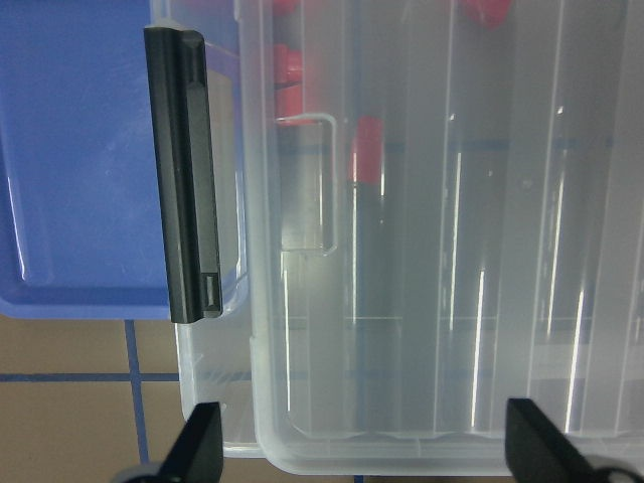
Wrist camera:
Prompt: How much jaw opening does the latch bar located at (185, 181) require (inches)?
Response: 1.3

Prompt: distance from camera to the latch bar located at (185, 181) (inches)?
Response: 11.2

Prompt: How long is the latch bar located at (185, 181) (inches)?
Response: 6.9

